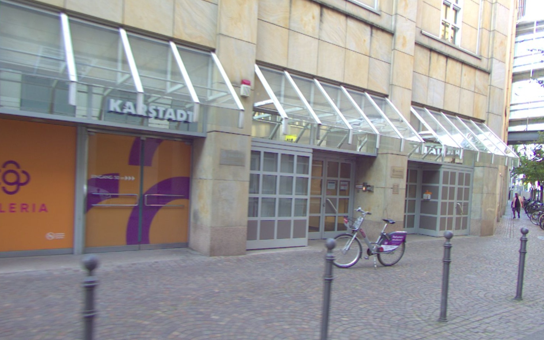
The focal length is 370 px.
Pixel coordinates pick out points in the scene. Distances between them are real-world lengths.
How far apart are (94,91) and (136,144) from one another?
4.90 feet

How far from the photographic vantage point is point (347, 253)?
724cm

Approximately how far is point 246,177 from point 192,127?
1.64 metres

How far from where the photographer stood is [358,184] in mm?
10967

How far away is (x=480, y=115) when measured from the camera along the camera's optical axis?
1345 centimetres

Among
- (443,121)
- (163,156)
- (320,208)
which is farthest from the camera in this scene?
(443,121)

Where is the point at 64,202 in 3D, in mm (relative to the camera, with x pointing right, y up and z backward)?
(-3770, -573, -6585)

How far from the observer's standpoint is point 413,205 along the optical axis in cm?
1305

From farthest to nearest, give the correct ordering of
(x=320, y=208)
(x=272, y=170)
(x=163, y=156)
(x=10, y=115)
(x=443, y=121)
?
(x=443, y=121), (x=320, y=208), (x=272, y=170), (x=163, y=156), (x=10, y=115)

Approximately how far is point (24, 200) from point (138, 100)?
110 inches

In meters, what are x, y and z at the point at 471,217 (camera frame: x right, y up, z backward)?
(7.03, -1.65, -13.56)

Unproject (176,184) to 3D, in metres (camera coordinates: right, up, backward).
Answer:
(-2.05, -0.29, -7.91)

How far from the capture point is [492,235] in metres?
13.0

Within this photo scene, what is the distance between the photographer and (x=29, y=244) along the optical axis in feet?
20.5

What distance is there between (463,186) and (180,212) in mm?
10316

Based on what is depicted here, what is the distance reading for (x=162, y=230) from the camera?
7701 millimetres

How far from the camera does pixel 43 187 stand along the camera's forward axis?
6.42 m

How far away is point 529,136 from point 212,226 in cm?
2574

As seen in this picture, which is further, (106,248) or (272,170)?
(272,170)

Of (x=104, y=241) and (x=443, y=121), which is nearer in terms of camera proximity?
(x=104, y=241)

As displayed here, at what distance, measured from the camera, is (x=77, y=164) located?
6.65 meters

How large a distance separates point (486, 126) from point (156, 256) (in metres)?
11.8

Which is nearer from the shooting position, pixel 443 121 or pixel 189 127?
pixel 189 127
